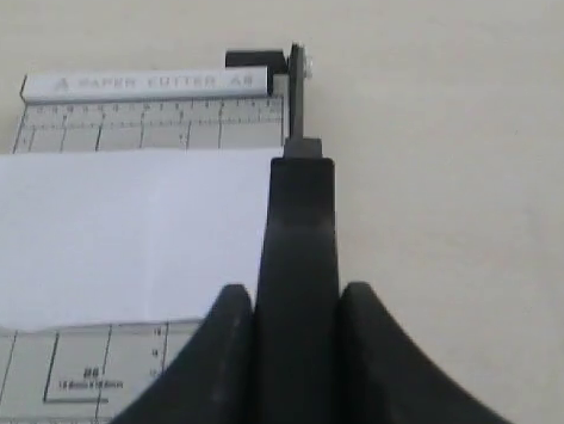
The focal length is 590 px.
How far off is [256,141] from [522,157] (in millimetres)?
175

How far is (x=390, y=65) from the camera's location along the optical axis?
0.43 m

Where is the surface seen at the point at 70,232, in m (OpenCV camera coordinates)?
(-0.121, 0.011, 0.342)

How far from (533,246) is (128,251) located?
0.784 ft

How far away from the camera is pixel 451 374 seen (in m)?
0.33

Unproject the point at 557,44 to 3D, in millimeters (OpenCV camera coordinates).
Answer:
(201, -122, 422)

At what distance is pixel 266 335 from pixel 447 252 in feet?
0.93

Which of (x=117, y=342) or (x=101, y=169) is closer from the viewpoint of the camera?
(x=117, y=342)

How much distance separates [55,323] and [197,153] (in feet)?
0.40

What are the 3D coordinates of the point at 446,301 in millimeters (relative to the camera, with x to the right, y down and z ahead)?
(96, 52, 347)

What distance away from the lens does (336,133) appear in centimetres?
40.3

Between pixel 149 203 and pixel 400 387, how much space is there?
0.28 m

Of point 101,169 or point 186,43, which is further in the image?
point 186,43

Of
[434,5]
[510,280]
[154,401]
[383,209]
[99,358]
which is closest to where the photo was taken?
[154,401]

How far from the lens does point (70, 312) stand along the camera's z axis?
12.61 inches

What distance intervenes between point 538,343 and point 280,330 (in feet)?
0.92

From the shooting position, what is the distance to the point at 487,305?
1.128ft

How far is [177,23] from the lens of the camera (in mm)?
460

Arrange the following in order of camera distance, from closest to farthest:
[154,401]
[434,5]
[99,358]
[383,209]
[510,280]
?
1. [154,401]
2. [99,358]
3. [510,280]
4. [383,209]
5. [434,5]

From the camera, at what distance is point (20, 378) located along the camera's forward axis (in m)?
0.31

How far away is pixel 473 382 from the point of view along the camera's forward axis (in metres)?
0.33

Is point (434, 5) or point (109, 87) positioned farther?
point (434, 5)

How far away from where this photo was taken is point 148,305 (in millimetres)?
319
